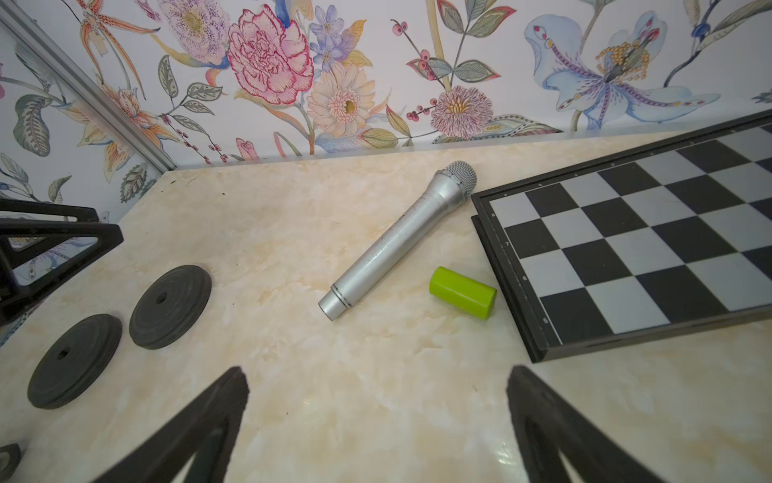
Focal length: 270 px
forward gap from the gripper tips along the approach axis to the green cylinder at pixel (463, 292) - 6 in
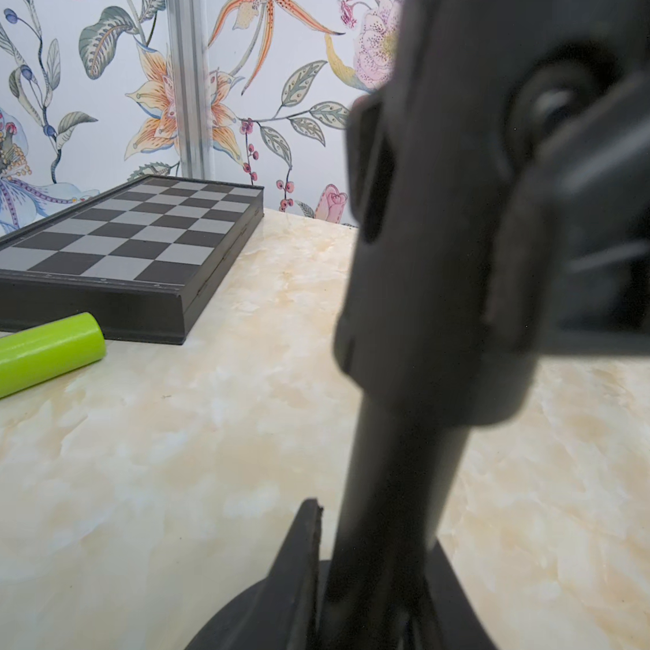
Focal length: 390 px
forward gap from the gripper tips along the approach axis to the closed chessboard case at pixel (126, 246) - 9 in
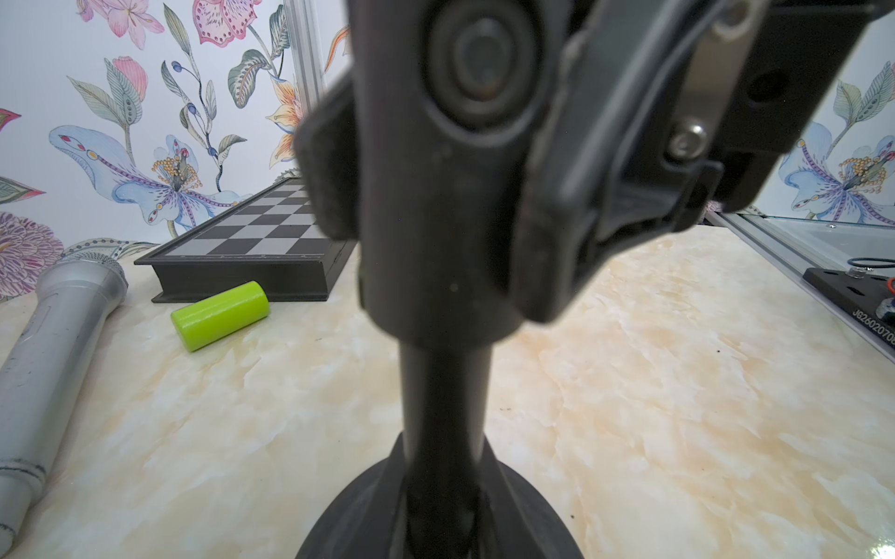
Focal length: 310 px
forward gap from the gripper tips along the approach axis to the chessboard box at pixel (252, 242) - 9 in
